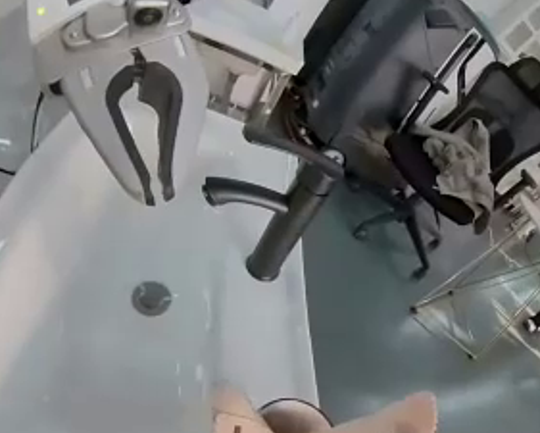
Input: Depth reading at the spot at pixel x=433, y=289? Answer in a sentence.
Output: Looking through the camera, the spot at pixel x=433, y=289 is about 1.31 m away.
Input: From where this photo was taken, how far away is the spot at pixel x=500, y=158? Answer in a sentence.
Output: In camera coordinates, the spot at pixel x=500, y=158 has a depth of 1.16 m.
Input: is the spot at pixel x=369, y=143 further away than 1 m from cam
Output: Yep.
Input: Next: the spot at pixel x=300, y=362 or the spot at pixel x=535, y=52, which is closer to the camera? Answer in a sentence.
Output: Of the spot at pixel x=300, y=362 and the spot at pixel x=535, y=52, the camera is closer to the spot at pixel x=300, y=362.
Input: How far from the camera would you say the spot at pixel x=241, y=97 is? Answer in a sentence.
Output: From the lens, the spot at pixel x=241, y=97 is about 1.86 m away.
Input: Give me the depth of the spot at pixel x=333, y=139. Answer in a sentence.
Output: Along the camera's viewing axis, the spot at pixel x=333, y=139 is 1.50 m out.
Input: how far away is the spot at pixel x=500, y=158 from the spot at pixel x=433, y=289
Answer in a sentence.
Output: The real-world distance between the spot at pixel x=433, y=289 and the spot at pixel x=500, y=158 is approximately 0.78 m.
